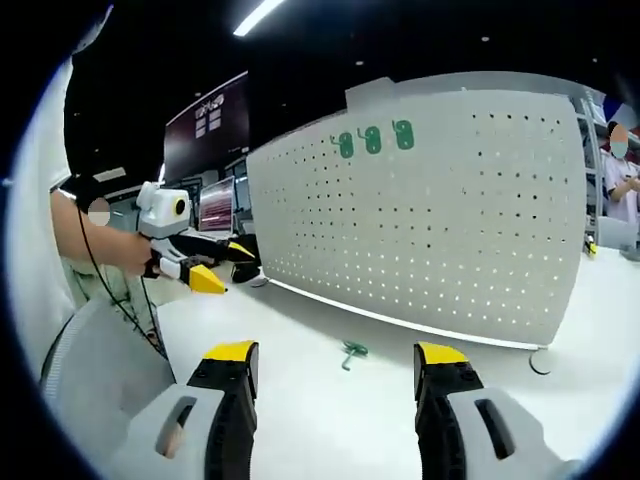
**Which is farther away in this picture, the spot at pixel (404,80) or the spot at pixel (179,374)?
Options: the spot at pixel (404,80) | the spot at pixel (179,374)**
the spot at pixel (404,80)

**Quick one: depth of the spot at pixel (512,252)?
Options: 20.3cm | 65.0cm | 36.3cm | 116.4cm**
20.3cm

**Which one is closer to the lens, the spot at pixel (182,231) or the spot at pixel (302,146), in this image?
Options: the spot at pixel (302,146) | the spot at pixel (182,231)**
the spot at pixel (182,231)

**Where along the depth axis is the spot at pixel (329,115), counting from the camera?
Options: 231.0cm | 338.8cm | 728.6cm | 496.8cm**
338.8cm

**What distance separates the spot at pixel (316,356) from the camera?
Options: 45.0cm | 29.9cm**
29.9cm

